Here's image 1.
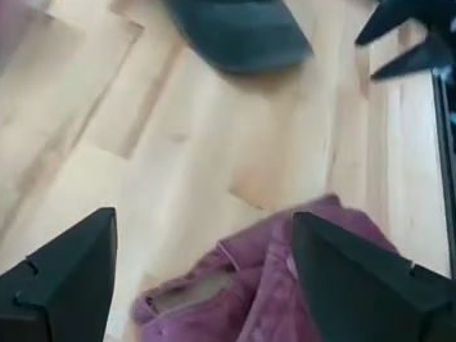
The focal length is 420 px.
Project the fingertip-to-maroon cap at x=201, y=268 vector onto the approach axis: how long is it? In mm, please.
About 162 millimeters.

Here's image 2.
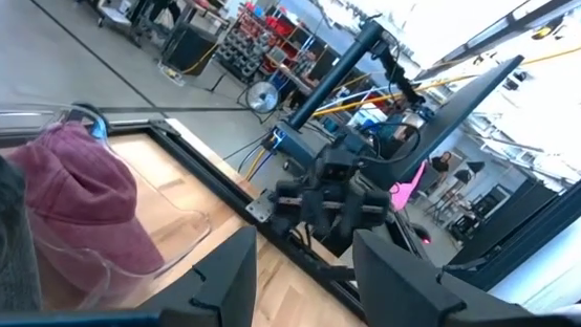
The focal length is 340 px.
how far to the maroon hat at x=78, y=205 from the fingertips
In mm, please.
About 317 millimeters.

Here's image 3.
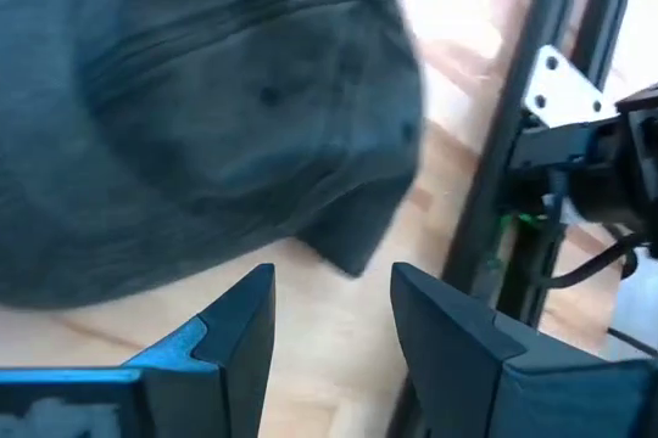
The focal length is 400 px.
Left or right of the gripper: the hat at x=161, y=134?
Left.

